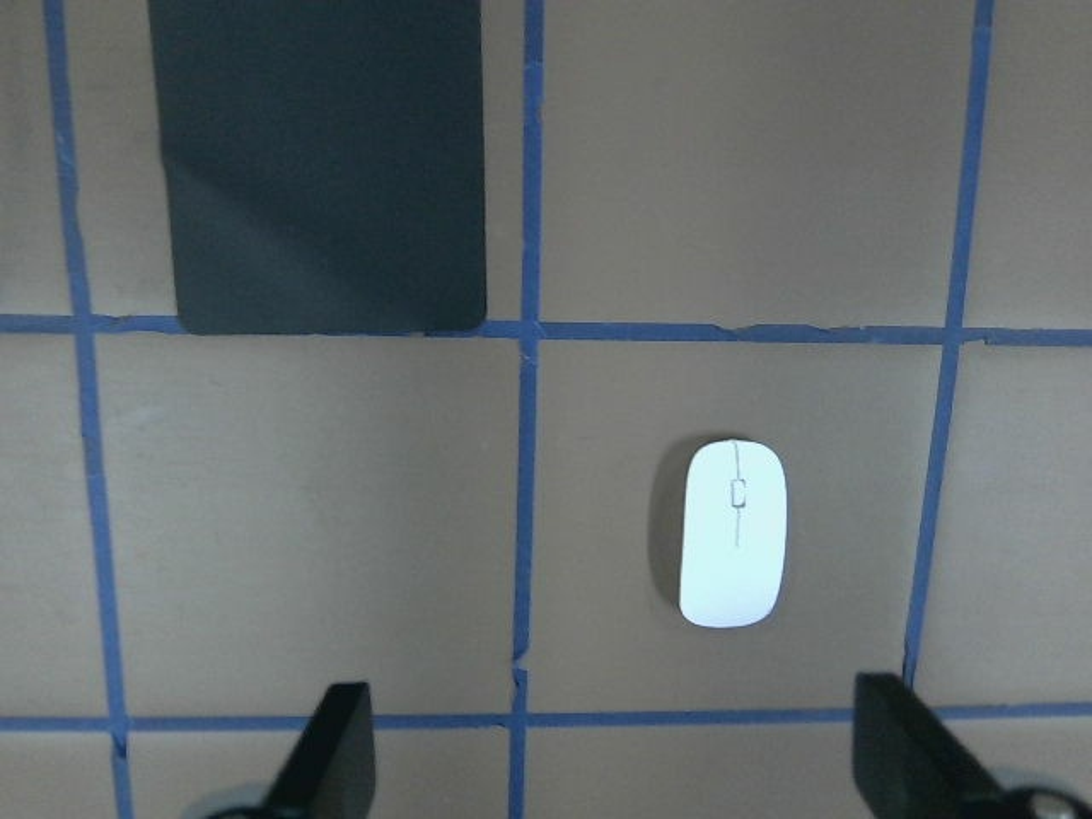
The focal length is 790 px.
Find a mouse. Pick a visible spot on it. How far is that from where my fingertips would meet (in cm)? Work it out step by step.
Where the fingertips would meet: at (609, 700), depth ~ 16.0 cm
Mouse: at (737, 495), depth ~ 43.8 cm
Ahead = object depth - fingertip depth = 43.8 - 16.0 = 27.8 cm
Right of the fingertips ~ 9.0 cm
Down from the fingertips ~ -0.9 cm
Distance = sqrt(ahead**2 + right**2 + down**2) = sqrt(27.8**2 + 9.0**2 + (-0.9)**2) = 29.2 cm
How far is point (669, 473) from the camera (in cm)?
45.6
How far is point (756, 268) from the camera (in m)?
0.434
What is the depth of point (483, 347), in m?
0.435
